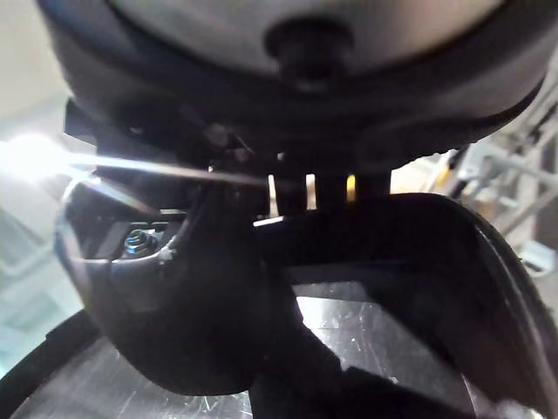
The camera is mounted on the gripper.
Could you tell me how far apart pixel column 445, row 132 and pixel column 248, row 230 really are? 61 millimeters
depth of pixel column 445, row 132 67 millimeters
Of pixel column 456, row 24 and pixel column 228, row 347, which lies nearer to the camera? pixel column 456, row 24
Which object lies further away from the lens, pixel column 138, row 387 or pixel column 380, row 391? pixel column 138, row 387
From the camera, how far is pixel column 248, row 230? 85 millimeters
